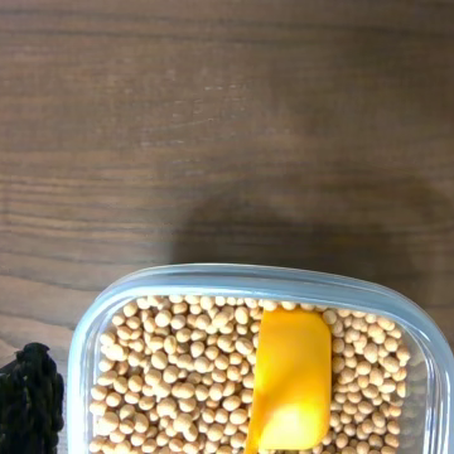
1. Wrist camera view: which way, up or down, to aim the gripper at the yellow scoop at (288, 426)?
Down
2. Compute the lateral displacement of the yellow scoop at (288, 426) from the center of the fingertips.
Right by 1.5 cm
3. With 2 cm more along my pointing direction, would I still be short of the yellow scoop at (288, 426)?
Yes
